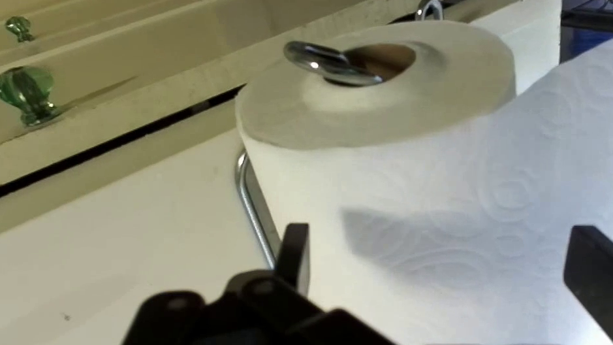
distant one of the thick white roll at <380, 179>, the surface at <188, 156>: surface at <188, 156>
